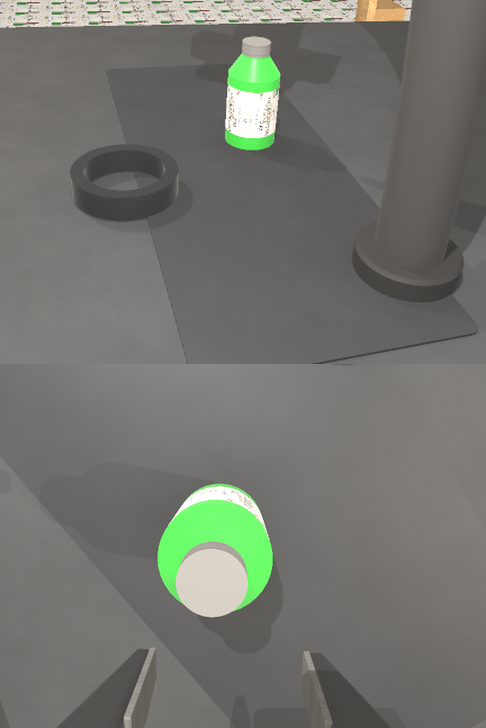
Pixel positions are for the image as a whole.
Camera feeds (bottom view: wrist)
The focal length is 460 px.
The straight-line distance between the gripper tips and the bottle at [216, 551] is 7.0 cm.
